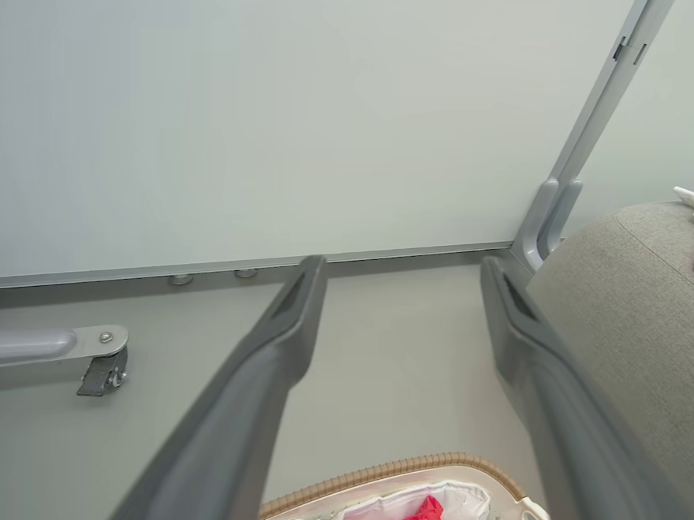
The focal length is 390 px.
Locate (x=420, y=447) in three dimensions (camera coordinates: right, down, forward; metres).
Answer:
(0.102, 0.257, 0.522)

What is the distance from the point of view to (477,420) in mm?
557

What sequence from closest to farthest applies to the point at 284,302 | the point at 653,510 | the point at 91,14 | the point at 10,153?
the point at 653,510, the point at 284,302, the point at 91,14, the point at 10,153

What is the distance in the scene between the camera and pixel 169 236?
1.888 ft

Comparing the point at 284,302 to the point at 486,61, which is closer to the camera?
the point at 284,302

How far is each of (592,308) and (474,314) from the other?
304 millimetres

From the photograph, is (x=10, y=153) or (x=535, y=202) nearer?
(x=10, y=153)

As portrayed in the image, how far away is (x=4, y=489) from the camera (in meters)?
0.438

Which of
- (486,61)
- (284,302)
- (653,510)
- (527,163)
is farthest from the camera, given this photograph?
(527,163)

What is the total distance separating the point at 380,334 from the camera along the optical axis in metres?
0.659

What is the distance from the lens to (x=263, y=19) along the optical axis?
421mm

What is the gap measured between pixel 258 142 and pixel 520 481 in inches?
22.67

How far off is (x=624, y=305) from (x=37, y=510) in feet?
2.196

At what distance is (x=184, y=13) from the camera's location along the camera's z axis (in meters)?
0.401

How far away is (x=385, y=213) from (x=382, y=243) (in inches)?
2.64

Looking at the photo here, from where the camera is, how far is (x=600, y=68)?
1.879 ft

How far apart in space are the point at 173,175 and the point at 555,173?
66.2 centimetres

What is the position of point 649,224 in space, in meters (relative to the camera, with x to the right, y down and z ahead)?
(0.360, -0.042, 0.410)

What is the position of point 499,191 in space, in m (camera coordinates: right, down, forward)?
(0.290, -0.130, 0.692)

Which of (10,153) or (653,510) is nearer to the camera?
(653,510)

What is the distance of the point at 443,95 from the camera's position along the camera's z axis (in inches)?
21.10

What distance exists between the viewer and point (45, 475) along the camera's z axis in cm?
45.3

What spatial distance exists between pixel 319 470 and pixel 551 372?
19.31 inches
